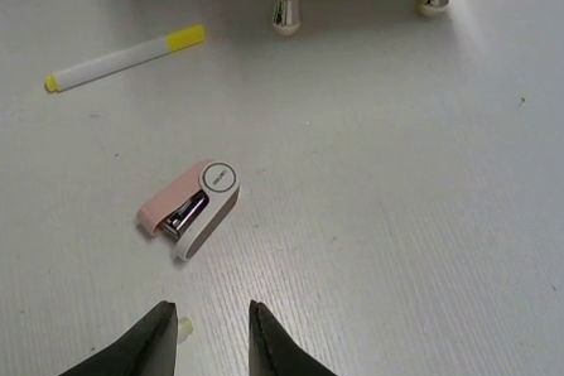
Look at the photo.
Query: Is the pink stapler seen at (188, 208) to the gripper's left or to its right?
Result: Left
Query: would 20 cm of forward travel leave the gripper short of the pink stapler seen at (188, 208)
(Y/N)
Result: N
